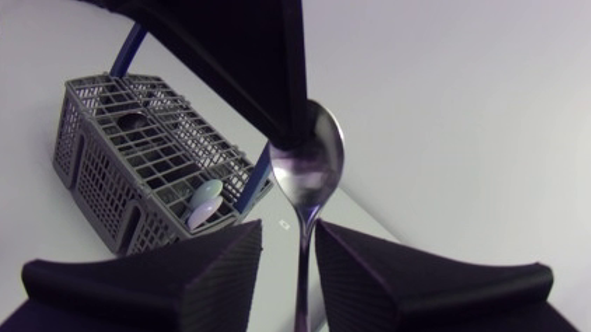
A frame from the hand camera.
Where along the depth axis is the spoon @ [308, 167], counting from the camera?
Approximately 0.12 metres.
